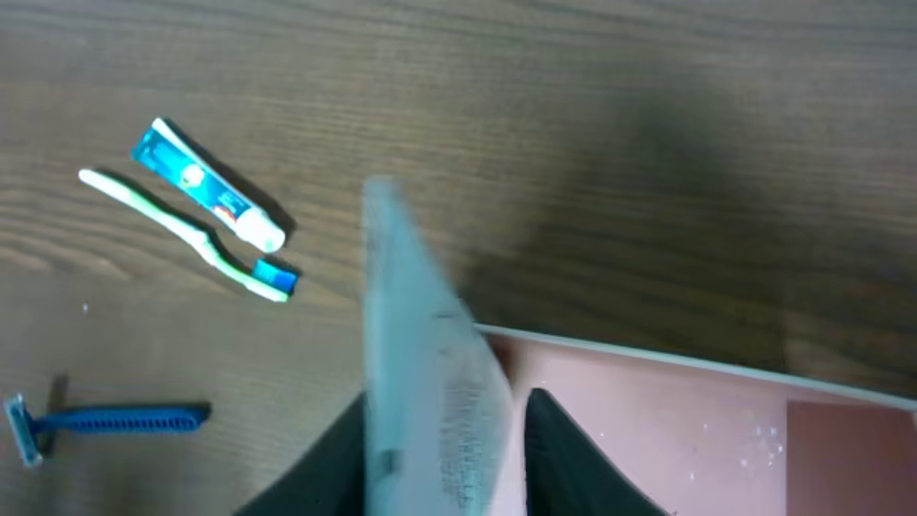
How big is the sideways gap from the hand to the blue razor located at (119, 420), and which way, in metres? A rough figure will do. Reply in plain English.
Lining my fingers up with the blue razor located at (119, 420) takes a sideways move of 0.20 metres to the left.
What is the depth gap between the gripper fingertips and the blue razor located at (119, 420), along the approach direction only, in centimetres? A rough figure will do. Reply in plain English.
Only counting the approach direction, the blue razor located at (119, 420) is forward of the fingertip plane by 13 centimetres.
